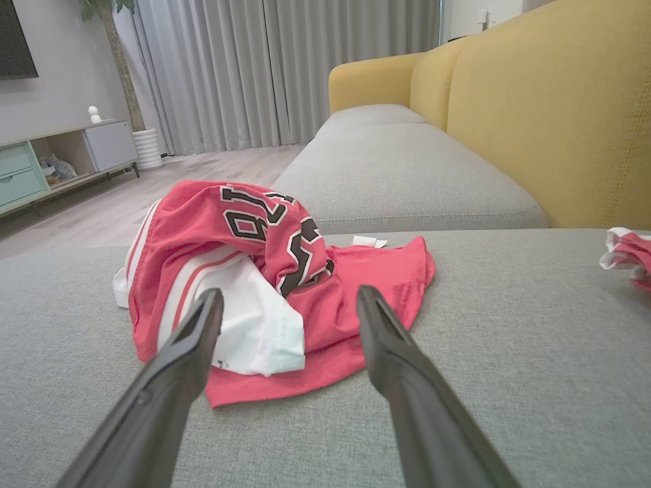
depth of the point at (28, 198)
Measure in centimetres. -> The point at (28, 198) sits about 182.9 centimetres away.
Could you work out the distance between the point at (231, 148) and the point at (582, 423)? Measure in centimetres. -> ~395.3 centimetres
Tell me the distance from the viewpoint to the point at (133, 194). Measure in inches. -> Maybe 92.1 inches.
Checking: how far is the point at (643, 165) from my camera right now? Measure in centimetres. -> The depth is 49.5 centimetres.
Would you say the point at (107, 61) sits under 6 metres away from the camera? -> yep
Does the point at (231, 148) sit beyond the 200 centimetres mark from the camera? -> yep
